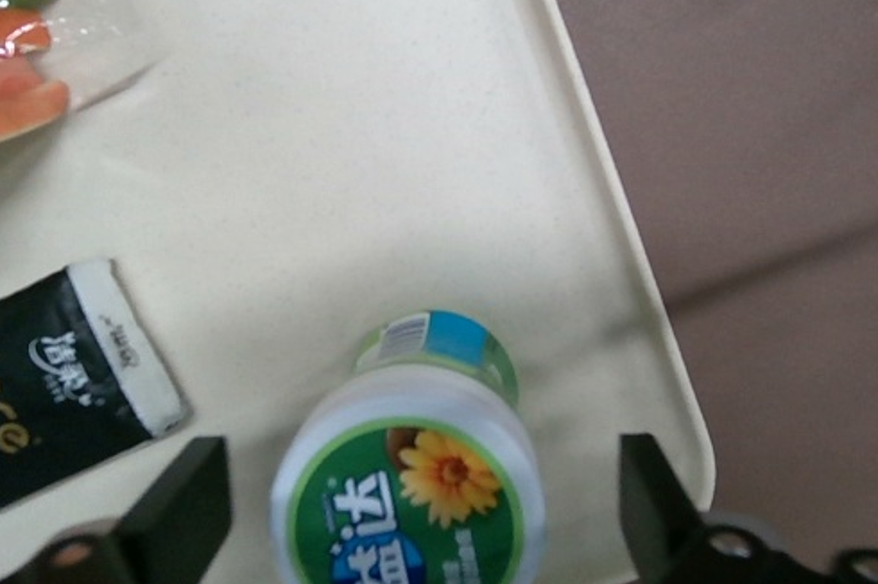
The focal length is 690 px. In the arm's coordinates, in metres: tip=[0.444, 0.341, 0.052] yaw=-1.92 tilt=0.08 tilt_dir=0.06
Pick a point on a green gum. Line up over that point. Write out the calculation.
Green gum: pixel (407, 504)
Going straight down, the gripper lands at: (430, 444)
Gap right in the picture: about -0.003 m
Gap up in the picture: about -0.004 m
Picture right, in the arm's axes = (cos(yaw), sin(yaw)) = (cos(-1.92), sin(-1.92)) = (-0.342, -0.940)
Picture up, in the arm's axes = (-sin(yaw), cos(yaw)) = (0.940, -0.342)
Move = gap right * picture right + gap up * picture up = -0.003 * (-0.342, -0.940) + (-0.004) * (0.940, -0.342) = (-0.003, 0.004) m
New position = tip + move = (0.444, 0.341) + (-0.003, 0.004) = (0.441, 0.345) m
Length of the move = sqrt((-0.003)^2 + 0.004^2) = 0.005 m
Already lined up (within 0.02 m)? 0.005 < 0.02, so yes
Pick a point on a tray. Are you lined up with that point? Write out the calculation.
Tray: pixel (343, 101)
Going straight down, the gripper lands at: (430, 444)
Gap right in the picture: about -0.030 m
Gap up in the picture: about 0.083 m
Picture right, in the arm's axes = (cos(yaw), sin(yaw)) = (cos(-1.92), sin(-1.92)) = (-0.342, -0.940)
Picture up, in the arm's axes = (-sin(yaw), cos(yaw)) = (0.940, -0.342)
Move = gap right * picture right + gap up * picture up = -0.030 * (-0.342, -0.940) + 0.083 * (0.940, -0.342) = (0.088, 0.000) m
New position = tip + move = (0.444, 0.341) + (0.088, 0.000) = (0.532, 0.341) m
Length of the move = sqrt(0.088^2 + 0.000^2) = 0.088 m
Lined up (within 0.02 m)? 0.088 >= 0.02, so no
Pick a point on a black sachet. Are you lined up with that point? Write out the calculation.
Black sachet: pixel (17, 396)
Going straight down, the gripper lands at: (430, 444)
Gap right in the picture: about -0.115 m
Gap up in the picture: about 0.003 m
Picture right, in the arm's axes = (cos(yaw), sin(yaw)) = (cos(-1.92), sin(-1.92)) = (-0.342, -0.940)
Picture up, in the arm's axes = (-sin(yaw), cos(yaw)) = (0.940, -0.342)
Move = gap right * picture right + gap up * picture up = -0.115 * (-0.342, -0.940) + 0.003 * (0.940, -0.342) = (0.042, 0.107) m
New position = tip + move = (0.444, 0.341) + (0.042, 0.107) = (0.486, 0.448) m
Length of the move = sqrt(0.042^2 + 0.107^2) = 0.115 m
Lined up (within 0.02 m)? 0.115 >= 0.02, so no
